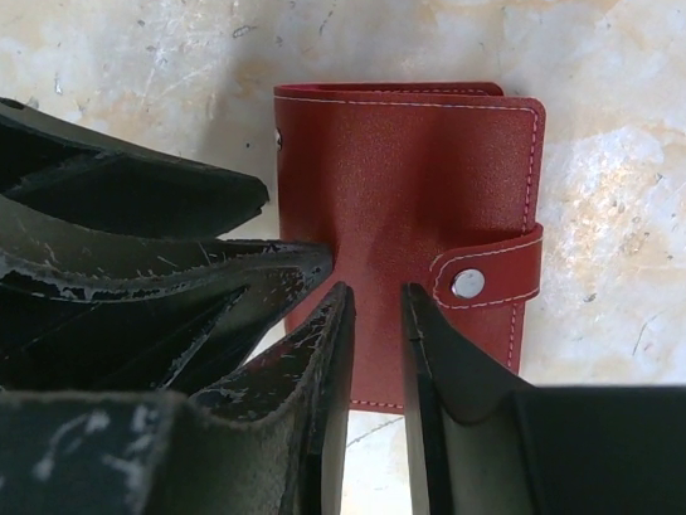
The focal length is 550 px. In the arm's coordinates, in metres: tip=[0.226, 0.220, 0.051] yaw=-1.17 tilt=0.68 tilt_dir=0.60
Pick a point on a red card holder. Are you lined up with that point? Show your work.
Red card holder: pixel (409, 159)
Where the gripper would land if it went straight down: (388, 272)
Error right in the picture: about 0.006 m
Error up in the picture: about 0.035 m
Picture right, in the arm's axes = (cos(yaw), sin(yaw)) = (cos(-1.17), sin(-1.17)) = (0.390, -0.921)
Picture up, in the arm's axes = (-sin(yaw), cos(yaw)) = (0.921, 0.390)
Move = error right * picture right + error up * picture up = 0.006 * (0.390, -0.921) + 0.035 * (0.921, 0.390) = (0.035, 0.008) m
Goal = tip + move = (0.226, 0.220) + (0.035, 0.008) = (0.261, 0.228) m
Distance to move = sqrt(0.035^2 + 0.008^2) = 0.036 m
Lined up (within 0.02 m)? 0.036 >= 0.02, so no
